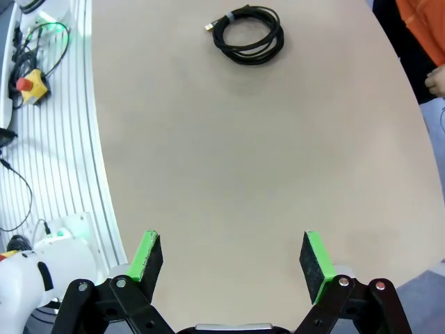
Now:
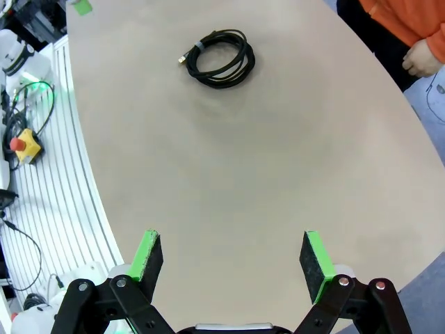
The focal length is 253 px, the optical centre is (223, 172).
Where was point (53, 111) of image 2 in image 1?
[65, 54]
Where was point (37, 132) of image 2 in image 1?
[46, 73]
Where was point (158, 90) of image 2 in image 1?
[180, 53]
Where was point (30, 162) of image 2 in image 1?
[34, 103]
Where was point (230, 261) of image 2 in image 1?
[221, 238]
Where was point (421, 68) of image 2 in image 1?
[443, 90]
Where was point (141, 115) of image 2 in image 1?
[157, 76]
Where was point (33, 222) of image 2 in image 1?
[29, 164]
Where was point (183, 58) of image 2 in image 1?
[210, 25]
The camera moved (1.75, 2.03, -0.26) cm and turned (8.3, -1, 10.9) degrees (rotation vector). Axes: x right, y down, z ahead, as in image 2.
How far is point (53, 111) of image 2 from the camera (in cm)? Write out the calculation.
Same point in image 1: (65, 54)
Lens distortion: too large to triangulate
Estimated depth ≈ 65.7 cm
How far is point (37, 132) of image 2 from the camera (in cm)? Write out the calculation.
Same point in image 1: (46, 73)
Lens distortion: too large to triangulate
Estimated depth ≈ 65.1 cm
